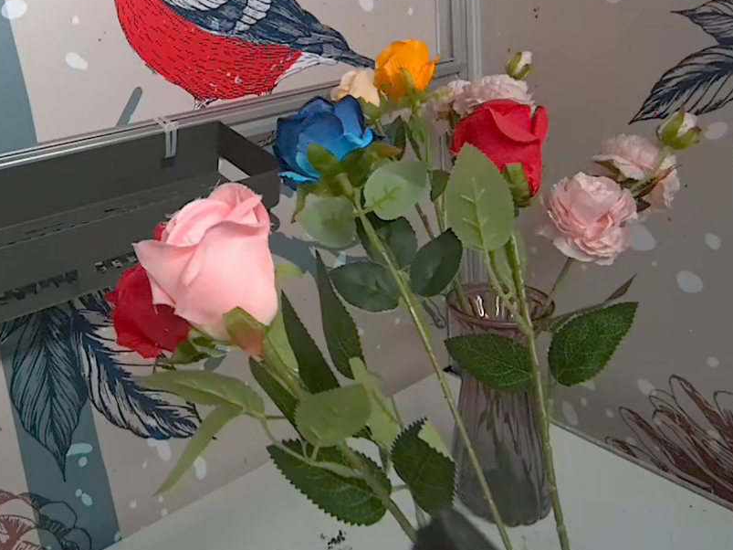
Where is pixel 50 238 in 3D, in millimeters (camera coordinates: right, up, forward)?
(-228, 22, 411)

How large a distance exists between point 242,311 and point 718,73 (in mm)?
633

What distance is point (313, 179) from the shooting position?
1.339ft

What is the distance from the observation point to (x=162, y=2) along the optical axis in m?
0.602

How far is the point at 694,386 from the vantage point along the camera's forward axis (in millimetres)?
840

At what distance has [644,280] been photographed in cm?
83.2

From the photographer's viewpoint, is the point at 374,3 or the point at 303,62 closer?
the point at 303,62

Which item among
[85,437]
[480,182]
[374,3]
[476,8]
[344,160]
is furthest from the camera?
[476,8]

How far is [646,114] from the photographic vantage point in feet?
2.509

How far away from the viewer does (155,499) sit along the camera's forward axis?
28.83 inches

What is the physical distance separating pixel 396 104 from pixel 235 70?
18.5cm

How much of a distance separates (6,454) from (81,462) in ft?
0.284

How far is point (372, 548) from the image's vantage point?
70.6 centimetres

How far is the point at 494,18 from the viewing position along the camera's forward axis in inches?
33.45

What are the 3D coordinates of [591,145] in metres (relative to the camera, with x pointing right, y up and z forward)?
(0.245, 0.147, 0.819)

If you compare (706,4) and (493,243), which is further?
(706,4)

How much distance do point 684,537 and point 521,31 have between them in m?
0.527

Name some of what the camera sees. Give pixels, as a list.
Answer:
- dark red rose (145,313)
